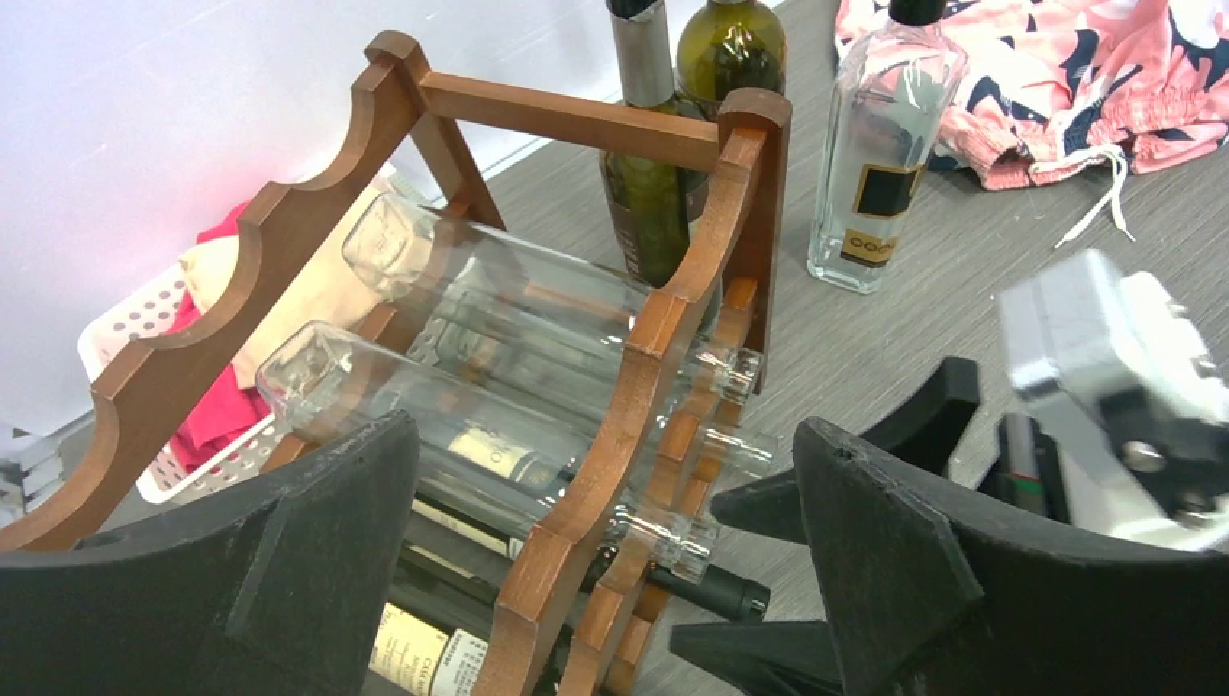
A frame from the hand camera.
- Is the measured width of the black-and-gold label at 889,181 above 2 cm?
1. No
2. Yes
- 2
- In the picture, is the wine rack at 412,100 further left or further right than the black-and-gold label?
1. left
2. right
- 1
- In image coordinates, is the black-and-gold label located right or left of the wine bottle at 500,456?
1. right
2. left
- 1
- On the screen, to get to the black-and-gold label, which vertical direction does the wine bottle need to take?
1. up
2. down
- 1
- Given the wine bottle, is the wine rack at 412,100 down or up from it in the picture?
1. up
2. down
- 1
